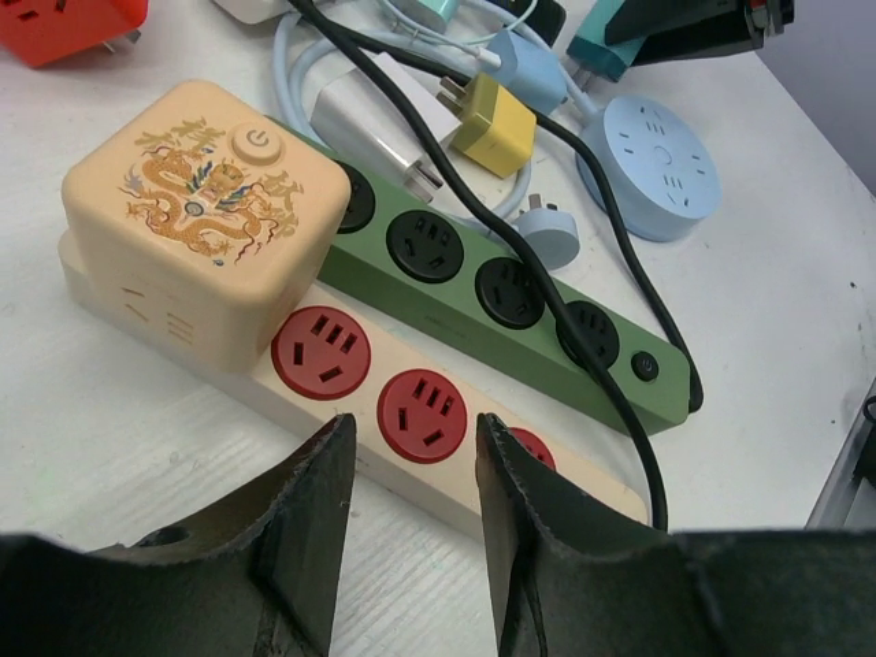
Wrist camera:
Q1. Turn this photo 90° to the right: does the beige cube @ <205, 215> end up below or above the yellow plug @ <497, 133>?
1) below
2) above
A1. 2

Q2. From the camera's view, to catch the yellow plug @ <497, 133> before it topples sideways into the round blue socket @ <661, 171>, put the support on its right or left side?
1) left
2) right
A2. 2

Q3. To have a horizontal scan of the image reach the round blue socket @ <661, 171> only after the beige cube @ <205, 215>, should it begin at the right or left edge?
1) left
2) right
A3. 1

